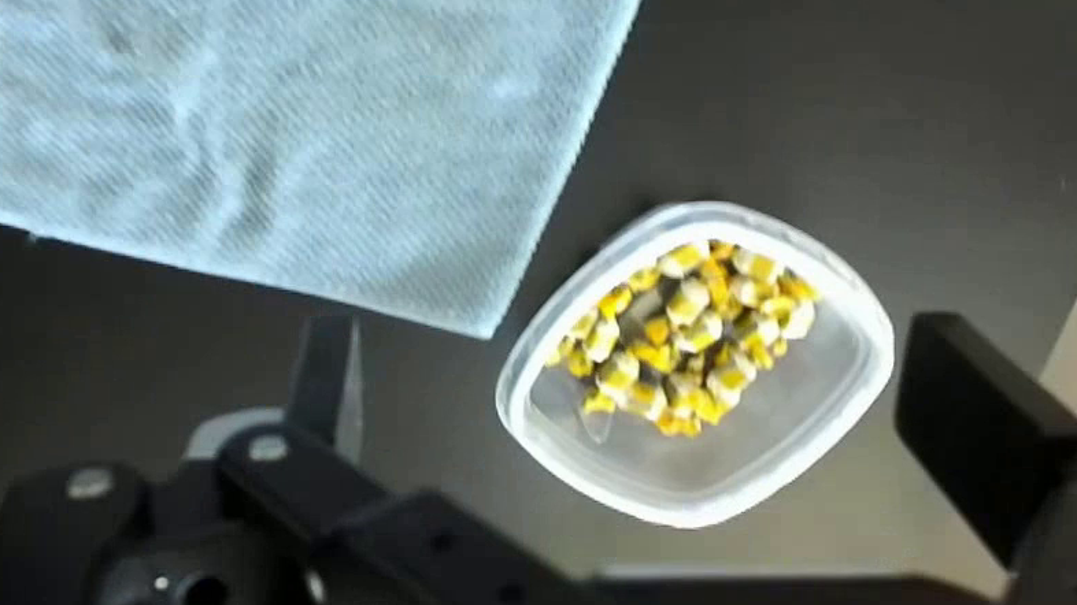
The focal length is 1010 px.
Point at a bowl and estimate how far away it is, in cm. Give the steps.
Pixel: (694, 363)
Edges: (575, 488), (819, 244)
Apparent span = sqrt((819 - 575)^2 + (488 - 244)^2) = 345 px
Physical span: about 17.3 cm
Depth = focal length * physical span / apparent span = 1010 * 17.3 / 345 = 50.6 cm
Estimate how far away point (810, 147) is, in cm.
48.8
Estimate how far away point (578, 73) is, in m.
0.458
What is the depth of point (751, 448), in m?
0.534
